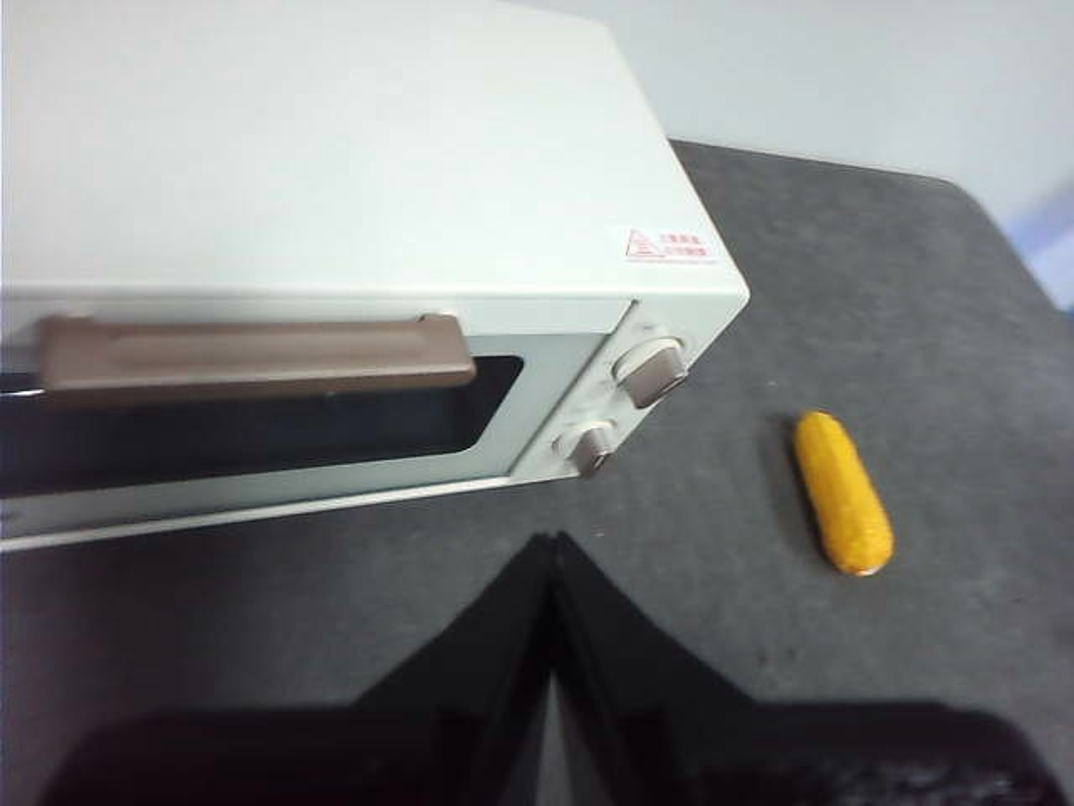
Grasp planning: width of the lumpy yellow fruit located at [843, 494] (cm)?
4.7
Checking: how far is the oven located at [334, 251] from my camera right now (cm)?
27.4
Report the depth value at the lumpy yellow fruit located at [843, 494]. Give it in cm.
54.9
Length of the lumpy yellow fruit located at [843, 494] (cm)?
13.4
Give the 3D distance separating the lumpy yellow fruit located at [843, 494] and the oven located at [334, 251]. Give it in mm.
416
